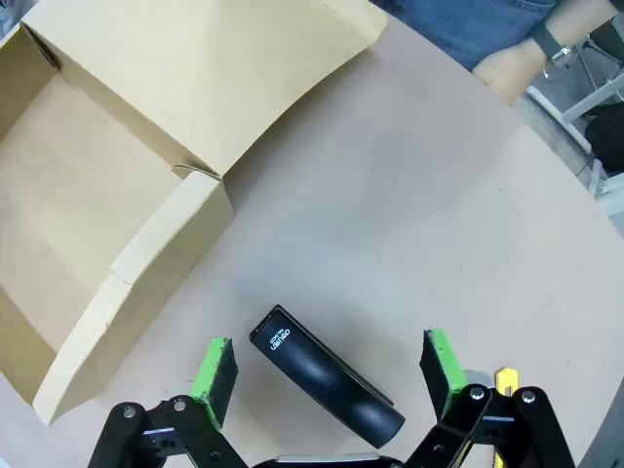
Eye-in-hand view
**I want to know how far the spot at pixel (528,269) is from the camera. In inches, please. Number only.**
11.1

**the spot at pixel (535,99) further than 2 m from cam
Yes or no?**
No

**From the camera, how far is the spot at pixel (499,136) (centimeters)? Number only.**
29.9

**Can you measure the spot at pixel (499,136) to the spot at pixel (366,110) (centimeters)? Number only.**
13.8

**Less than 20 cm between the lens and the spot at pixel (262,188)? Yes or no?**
No

